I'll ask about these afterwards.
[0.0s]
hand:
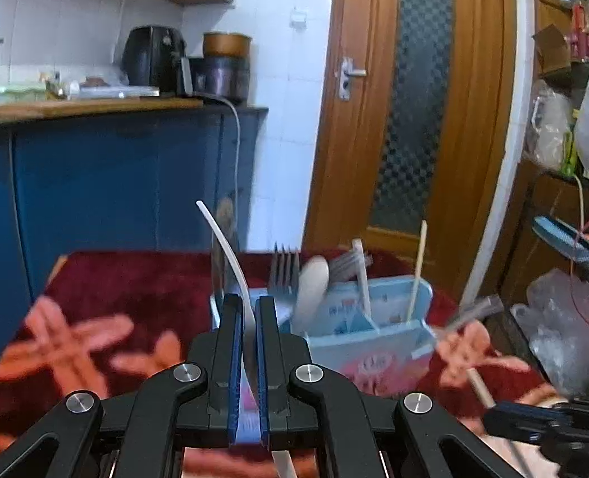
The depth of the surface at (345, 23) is 1255 millimetres.
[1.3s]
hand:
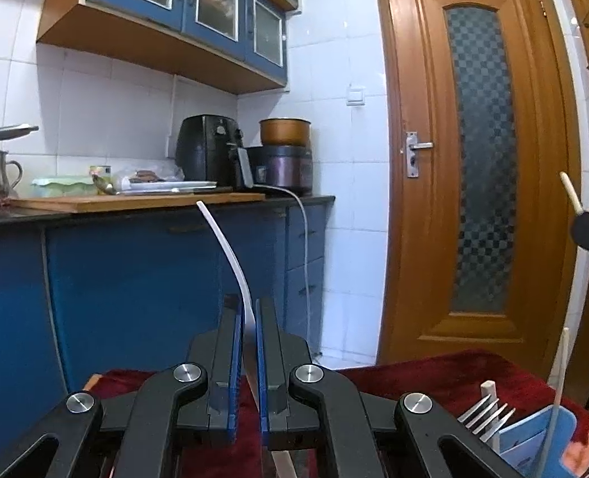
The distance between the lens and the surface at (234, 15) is 1150 millimetres.
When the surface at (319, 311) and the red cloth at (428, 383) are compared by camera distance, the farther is the surface at (319, 311).
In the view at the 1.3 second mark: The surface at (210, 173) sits 1127 millimetres from the camera.
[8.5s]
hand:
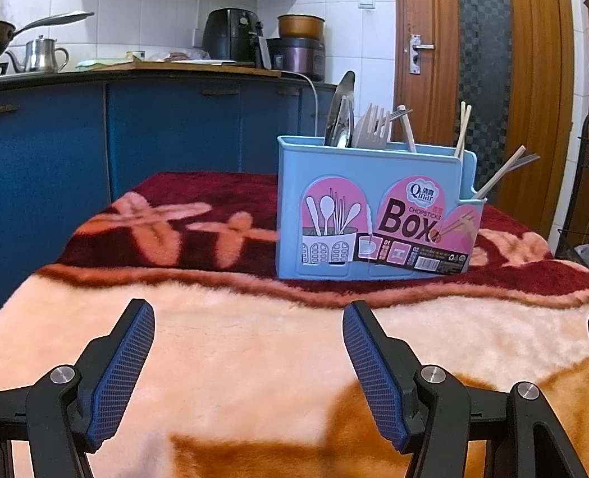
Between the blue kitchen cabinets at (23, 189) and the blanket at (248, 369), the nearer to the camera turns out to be the blanket.
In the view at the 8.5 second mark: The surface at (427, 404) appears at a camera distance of 75 millimetres.
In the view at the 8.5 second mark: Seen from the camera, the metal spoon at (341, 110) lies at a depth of 280 millimetres.
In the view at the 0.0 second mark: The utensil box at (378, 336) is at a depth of 230 millimetres.
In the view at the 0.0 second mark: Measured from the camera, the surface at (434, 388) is 325 millimetres away.
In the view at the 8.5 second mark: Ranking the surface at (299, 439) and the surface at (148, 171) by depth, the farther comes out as the surface at (148, 171).
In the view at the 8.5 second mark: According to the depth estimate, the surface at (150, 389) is 158 millimetres from the camera.
